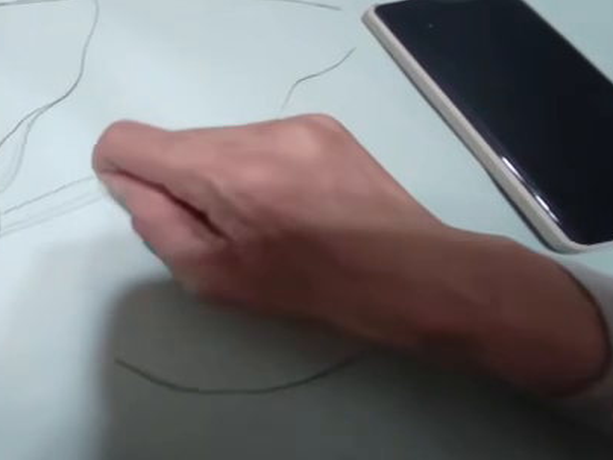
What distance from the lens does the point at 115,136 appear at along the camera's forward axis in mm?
134

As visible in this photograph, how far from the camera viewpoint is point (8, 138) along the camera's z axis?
0.596ft

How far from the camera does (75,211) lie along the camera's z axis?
187 mm

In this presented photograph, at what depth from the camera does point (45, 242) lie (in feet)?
0.590

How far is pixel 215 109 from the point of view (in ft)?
0.725

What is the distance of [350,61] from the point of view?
0.833ft

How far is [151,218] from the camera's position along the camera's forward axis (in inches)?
6.02
